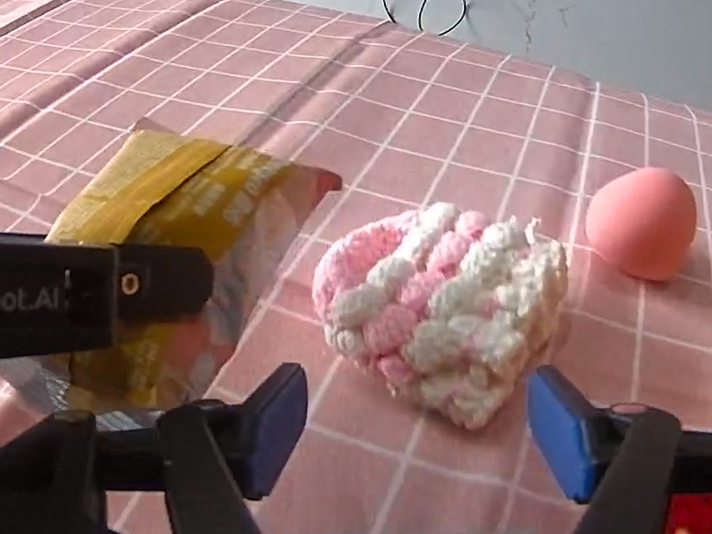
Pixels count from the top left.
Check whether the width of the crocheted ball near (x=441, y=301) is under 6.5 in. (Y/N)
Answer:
Y
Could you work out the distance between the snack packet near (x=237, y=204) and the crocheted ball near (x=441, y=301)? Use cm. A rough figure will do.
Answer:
Just about 8 cm.
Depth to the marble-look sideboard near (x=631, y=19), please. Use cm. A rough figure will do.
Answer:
Somewhere near 131 cm.
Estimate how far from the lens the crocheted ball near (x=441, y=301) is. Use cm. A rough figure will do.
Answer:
Looks like 22 cm.
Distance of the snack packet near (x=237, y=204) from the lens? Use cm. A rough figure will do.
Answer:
The camera is 19 cm from the snack packet near (x=237, y=204).
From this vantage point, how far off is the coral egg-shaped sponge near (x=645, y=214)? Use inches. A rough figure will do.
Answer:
It's 10 in away.
